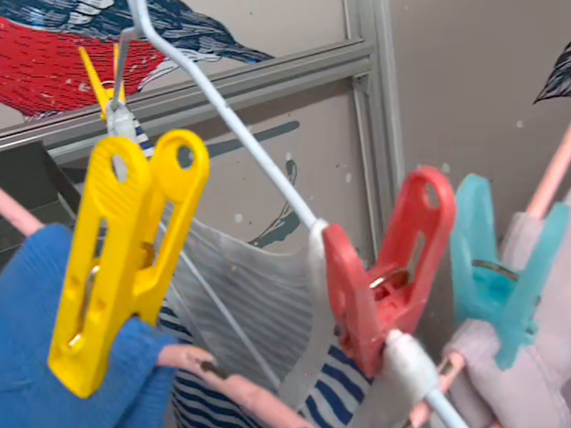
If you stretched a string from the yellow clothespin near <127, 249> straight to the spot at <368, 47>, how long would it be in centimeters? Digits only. 57.6
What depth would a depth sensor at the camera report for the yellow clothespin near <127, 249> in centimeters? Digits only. 11.2
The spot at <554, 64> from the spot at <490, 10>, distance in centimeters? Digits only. 8.5
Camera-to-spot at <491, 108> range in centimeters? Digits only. 56.2
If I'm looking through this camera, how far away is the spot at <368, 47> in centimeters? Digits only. 63.7
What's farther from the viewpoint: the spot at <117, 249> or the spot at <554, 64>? spot at <554, 64>
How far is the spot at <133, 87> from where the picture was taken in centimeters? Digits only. 54.2
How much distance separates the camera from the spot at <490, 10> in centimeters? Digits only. 52.8
